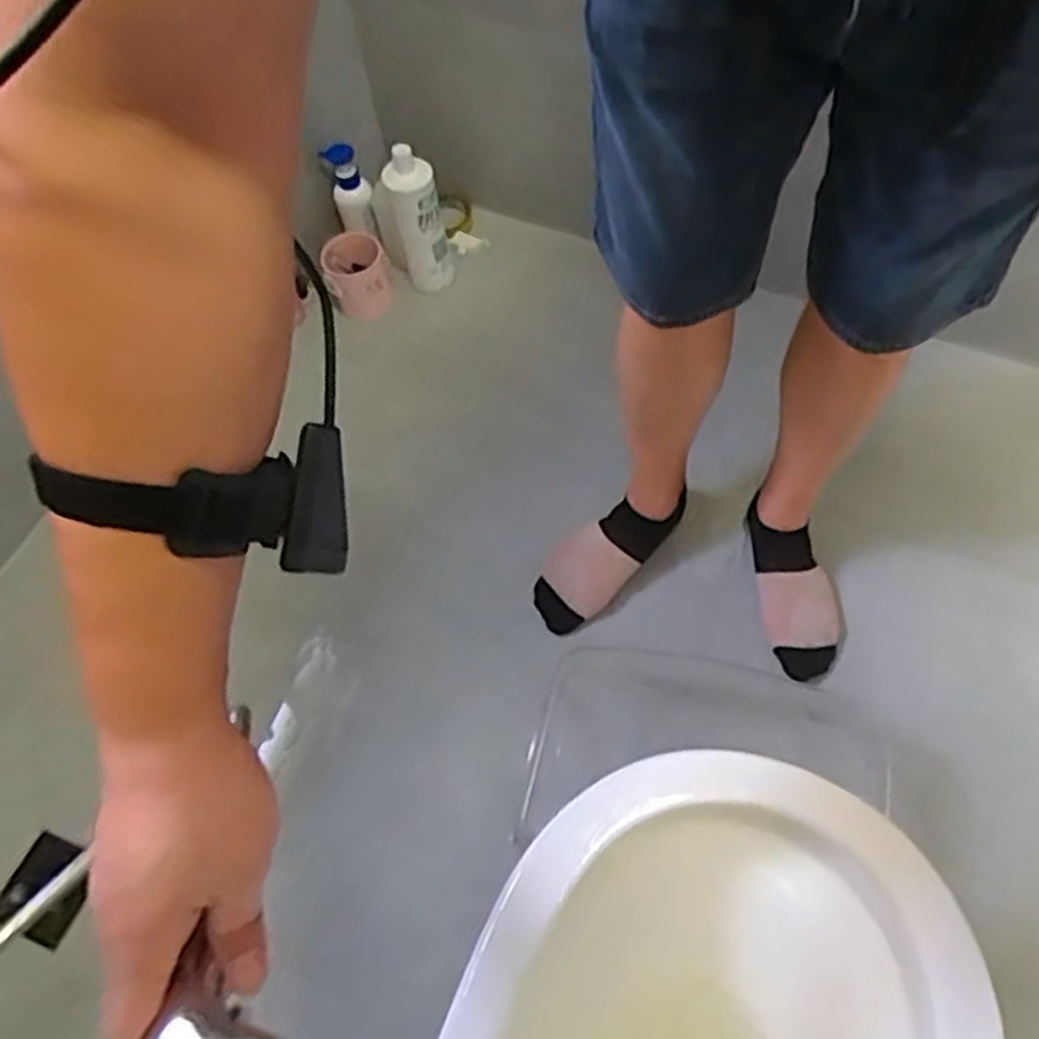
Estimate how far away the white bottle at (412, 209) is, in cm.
134.9
